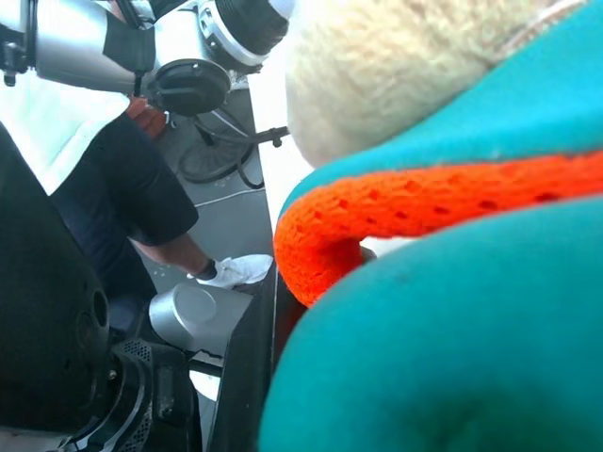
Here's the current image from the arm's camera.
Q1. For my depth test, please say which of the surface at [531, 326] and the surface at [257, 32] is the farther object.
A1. The surface at [257, 32]

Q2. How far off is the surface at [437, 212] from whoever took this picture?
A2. 53 mm

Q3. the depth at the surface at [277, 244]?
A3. 66 mm

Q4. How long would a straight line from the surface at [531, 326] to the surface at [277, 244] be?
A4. 40 mm

